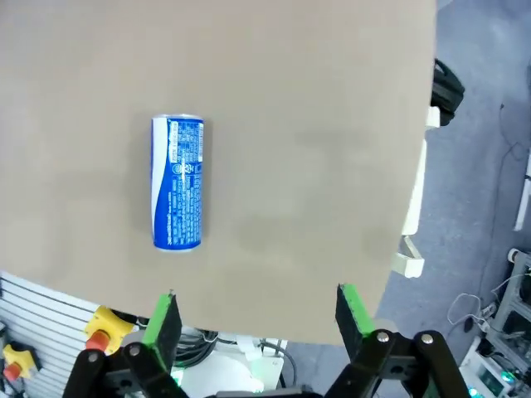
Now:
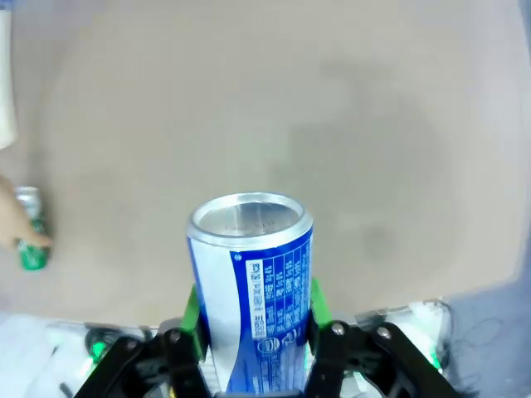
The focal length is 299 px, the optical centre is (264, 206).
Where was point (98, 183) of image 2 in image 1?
out of view
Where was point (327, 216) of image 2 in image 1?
[143, 200]
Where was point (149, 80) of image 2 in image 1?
[50, 25]
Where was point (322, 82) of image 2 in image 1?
[179, 63]
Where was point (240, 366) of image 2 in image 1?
moved
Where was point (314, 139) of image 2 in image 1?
[152, 116]
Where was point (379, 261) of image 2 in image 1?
[189, 268]
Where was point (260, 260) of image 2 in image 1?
moved
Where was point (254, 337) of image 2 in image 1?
moved
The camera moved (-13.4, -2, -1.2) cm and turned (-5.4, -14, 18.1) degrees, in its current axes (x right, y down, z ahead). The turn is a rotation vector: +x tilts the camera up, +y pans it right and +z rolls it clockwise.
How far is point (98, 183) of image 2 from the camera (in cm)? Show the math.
In image 1: out of view, so can't triangulate
Depth by eye: about 37.2 cm
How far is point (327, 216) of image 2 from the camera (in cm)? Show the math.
In image 1: (143, 200)
Lens distortion: too large to triangulate
Depth by eye: about 35.7 cm
